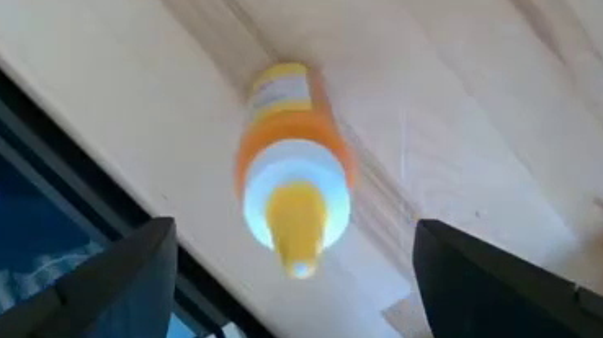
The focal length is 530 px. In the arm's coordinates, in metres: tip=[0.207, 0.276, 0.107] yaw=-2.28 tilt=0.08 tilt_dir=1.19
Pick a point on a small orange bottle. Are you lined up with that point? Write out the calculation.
Small orange bottle: pixel (288, 175)
Going straight down, the gripper lands at: (300, 186)
Error right in the picture ≈ -0.003 m
Error up in the picture ≈ 0.001 m
Picture right, in the arm's axes = (cos(yaw), sin(yaw)) = (cos(-2.28), sin(-2.28)) = (-0.651, -0.759)
Picture up, in the arm's axes = (-sin(yaw), cos(yaw)) = (0.759, -0.651)
Move = error right × picture right + error up × picture up = -0.003 × (-0.651, -0.759) + 0.001 × (0.759, -0.651) = (0.003, 0.002) m
New position = tip + move = (0.207, 0.276) + (0.003, 0.002) = (0.210, 0.278) m
Length of the move = √(0.003² + 0.002²) = 0.004 m
Lined up (within 0.02 m)? 0.004 < 0.02, so yes
